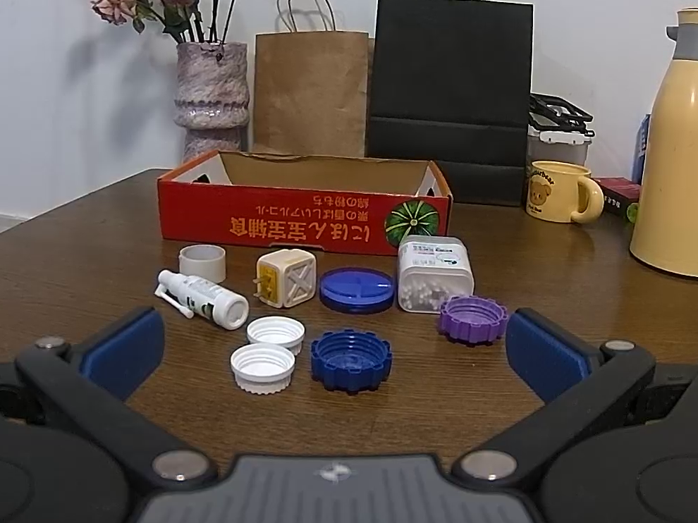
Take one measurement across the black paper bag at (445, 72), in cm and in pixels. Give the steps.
Physical size ≈ 25.2 cm
Edge pixels: (372, 68), (530, 78)
Apparent size = √((530 − 372)² + (78 − 68)²) = 158 px
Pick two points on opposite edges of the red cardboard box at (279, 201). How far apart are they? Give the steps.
Physical size ≈ 32.5 cm
Edge pixels: (158, 196), (449, 210)
Apparent size = √((449 − 158)² + (210 − 196)²) = 291 px
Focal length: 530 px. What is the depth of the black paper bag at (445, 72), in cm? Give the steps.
Distance from the camera = focal length × physical size / apparent size = 530 × 25.2 / 158 = 84.5 cm
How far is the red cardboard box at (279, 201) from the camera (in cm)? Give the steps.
Distance from the camera = focal length × physical size / apparent size = 530 × 32.5 / 291 = 59.2 cm
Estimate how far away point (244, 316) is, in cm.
39.9
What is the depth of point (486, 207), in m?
0.800
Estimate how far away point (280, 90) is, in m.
0.901
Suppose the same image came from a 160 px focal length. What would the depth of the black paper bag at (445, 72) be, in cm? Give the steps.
Distance from the camera = focal length × physical size / apparent size = 160 × 25.2 / 158 = 25.5 cm
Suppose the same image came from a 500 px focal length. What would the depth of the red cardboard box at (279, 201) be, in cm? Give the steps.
Distance from the camera = focal length × physical size / apparent size = 500 × 32.5 / 291 = 55.8 cm
